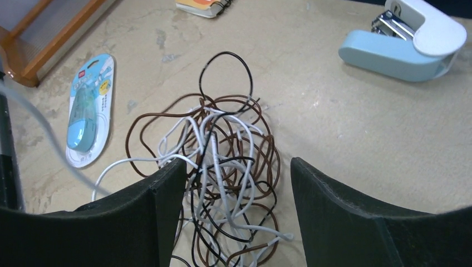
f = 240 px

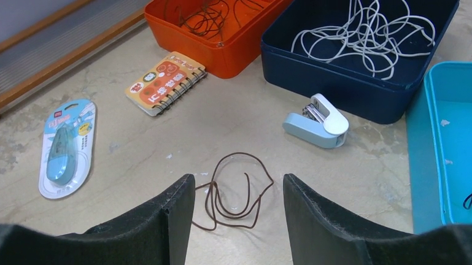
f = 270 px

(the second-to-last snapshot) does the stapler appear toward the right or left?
Right

